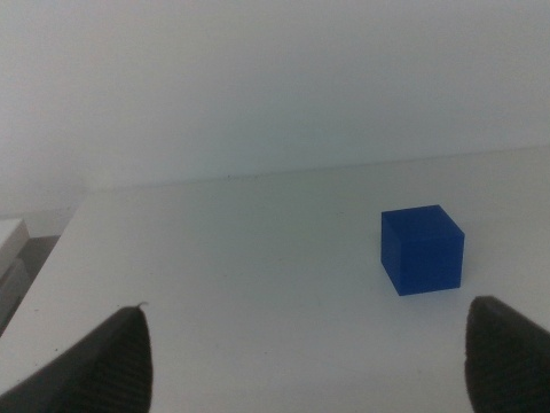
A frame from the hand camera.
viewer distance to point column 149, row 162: 62.7cm.
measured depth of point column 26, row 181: 63.4cm.
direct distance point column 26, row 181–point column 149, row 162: 14.7cm.
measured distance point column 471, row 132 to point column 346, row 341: 36.8cm.
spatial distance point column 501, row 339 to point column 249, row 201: 48.5cm.
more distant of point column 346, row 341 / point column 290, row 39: Point column 290, row 39.
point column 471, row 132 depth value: 62.6cm.
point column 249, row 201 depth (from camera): 57.7cm.
